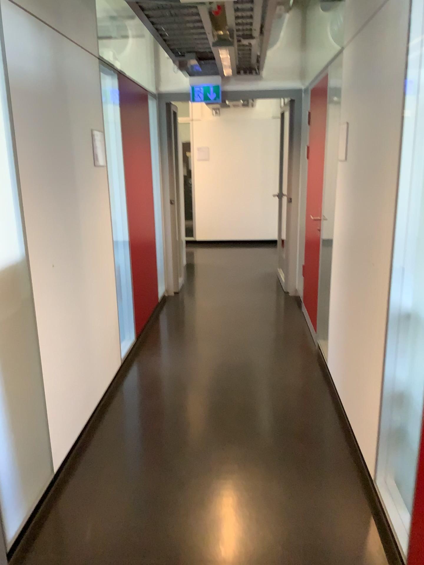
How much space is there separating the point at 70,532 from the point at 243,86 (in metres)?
4.31

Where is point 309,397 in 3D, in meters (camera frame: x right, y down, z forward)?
(0.63, 0.78, 3.03)

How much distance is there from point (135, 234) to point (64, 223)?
1.62 m

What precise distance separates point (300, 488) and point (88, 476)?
3.40 feet

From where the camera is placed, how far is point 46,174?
2191 mm

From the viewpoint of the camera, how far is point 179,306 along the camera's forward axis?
491 cm

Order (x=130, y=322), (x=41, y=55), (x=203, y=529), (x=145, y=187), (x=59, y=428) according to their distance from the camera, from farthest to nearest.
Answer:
(x=145, y=187)
(x=130, y=322)
(x=59, y=428)
(x=41, y=55)
(x=203, y=529)

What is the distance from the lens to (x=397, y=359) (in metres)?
1.96

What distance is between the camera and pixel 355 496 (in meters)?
2.17

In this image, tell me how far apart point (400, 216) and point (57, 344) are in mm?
1672

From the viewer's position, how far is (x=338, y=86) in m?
2.94

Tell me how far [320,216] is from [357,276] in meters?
1.39

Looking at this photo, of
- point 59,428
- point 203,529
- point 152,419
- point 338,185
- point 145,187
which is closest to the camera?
point 203,529

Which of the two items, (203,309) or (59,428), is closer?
(59,428)

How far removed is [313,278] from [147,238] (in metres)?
1.70

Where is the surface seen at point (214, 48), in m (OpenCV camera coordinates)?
(0.02, -1.71, 3.52)

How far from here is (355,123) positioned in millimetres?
2346

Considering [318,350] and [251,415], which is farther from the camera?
[318,350]

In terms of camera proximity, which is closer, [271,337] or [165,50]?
[165,50]

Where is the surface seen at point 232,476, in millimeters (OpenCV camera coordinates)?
(102, 987, 2312)

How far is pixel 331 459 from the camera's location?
7.96ft

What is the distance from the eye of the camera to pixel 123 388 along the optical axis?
3.21 m

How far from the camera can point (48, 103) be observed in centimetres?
221
